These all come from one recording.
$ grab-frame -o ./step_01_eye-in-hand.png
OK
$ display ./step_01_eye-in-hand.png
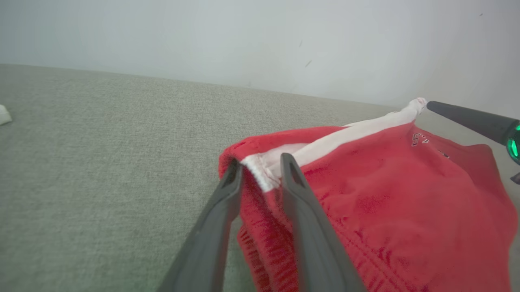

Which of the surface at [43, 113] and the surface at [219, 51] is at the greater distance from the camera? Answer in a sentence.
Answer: Of the surface at [43, 113] and the surface at [219, 51], the one farther from the camera is the surface at [219, 51].
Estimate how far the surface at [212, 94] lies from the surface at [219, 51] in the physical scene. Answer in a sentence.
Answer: From the surface at [219, 51] to the surface at [212, 94] it is 18.0 cm.
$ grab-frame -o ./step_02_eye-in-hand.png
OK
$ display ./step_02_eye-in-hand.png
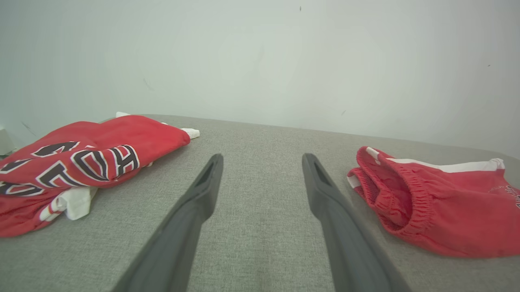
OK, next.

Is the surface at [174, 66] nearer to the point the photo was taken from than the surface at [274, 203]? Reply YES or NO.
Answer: NO
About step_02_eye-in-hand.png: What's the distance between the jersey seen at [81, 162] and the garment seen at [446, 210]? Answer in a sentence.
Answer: From the jersey seen at [81, 162] to the garment seen at [446, 210] it is 35.7 cm.
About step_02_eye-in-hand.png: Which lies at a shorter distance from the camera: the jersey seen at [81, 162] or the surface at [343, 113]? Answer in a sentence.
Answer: Between the jersey seen at [81, 162] and the surface at [343, 113], the one that comes first in depth is the jersey seen at [81, 162].
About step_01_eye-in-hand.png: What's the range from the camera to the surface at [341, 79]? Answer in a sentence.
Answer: Measured from the camera, the surface at [341, 79] is 45.6 cm away.
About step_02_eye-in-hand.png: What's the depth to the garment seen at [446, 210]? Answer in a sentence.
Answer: Along the camera's viewing axis, the garment seen at [446, 210] is 18.1 cm out.
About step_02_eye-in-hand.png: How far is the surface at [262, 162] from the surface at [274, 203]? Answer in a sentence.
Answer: A string stretched from the surface at [262, 162] to the surface at [274, 203] would measure 7.7 cm.
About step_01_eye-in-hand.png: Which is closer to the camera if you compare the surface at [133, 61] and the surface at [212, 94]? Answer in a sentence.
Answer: The surface at [133, 61] and the surface at [212, 94] differ in depth, and the closer of them is the surface at [212, 94].
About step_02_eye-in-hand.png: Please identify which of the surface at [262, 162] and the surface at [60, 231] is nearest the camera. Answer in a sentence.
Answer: Out of the surface at [262, 162] and the surface at [60, 231], closest to the camera is the surface at [60, 231].
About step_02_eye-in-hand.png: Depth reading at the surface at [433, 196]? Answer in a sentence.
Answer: The surface at [433, 196] has a depth from the camera of 18.6 cm.
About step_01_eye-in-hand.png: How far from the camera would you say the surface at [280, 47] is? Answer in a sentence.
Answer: The distance between the lens and the surface at [280, 47] is 38.4 cm.
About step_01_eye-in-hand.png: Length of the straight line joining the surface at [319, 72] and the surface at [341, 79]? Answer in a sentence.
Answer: As the crow flies, the surface at [319, 72] to the surface at [341, 79] is 6.4 cm.
